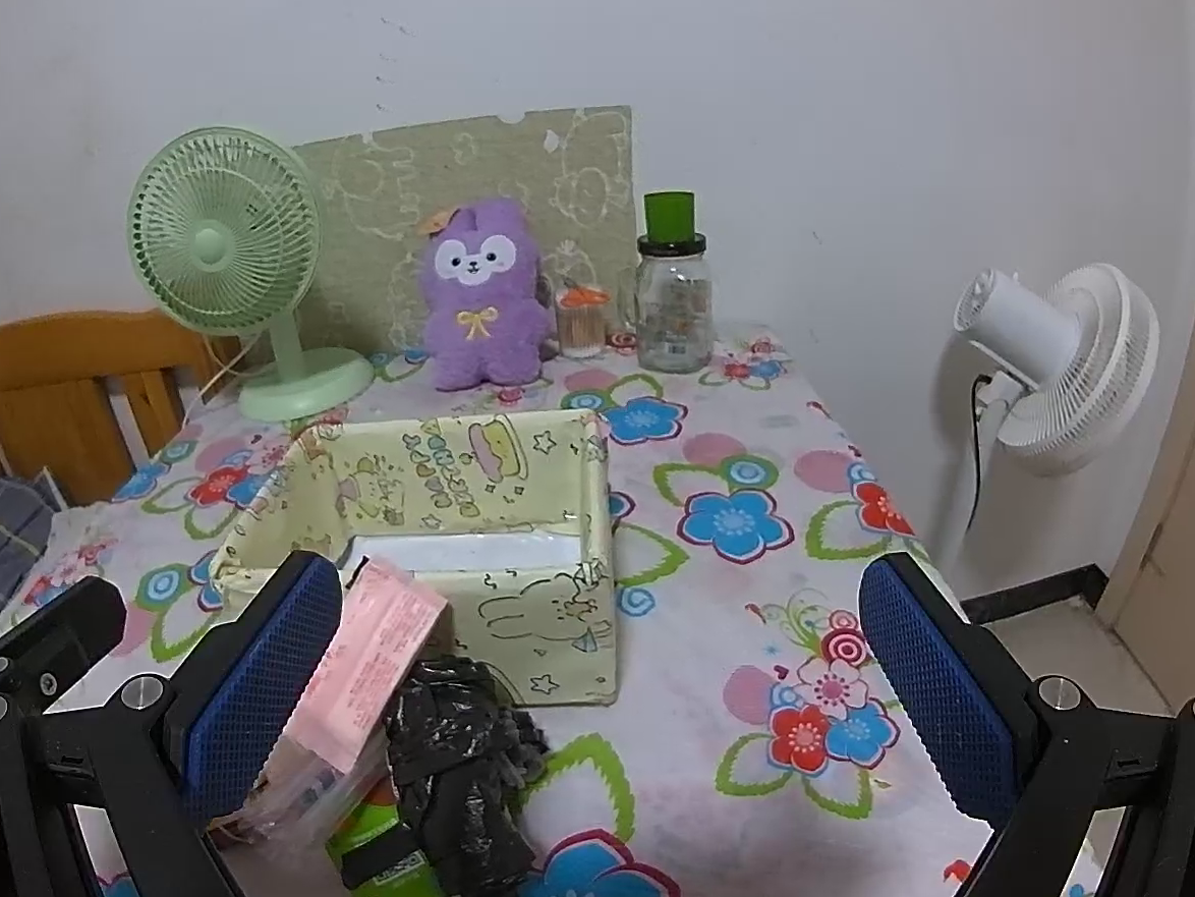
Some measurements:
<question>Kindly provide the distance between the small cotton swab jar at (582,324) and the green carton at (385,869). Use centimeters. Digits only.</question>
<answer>58.5</answer>
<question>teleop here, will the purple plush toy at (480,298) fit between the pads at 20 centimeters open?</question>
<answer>Yes.</answer>
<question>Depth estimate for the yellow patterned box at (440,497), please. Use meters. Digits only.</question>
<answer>0.400</answer>
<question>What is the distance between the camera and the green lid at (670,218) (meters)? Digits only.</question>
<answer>0.608</answer>
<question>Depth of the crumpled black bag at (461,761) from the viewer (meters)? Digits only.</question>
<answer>0.199</answer>
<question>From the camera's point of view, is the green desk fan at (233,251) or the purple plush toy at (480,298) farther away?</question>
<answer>purple plush toy</answer>
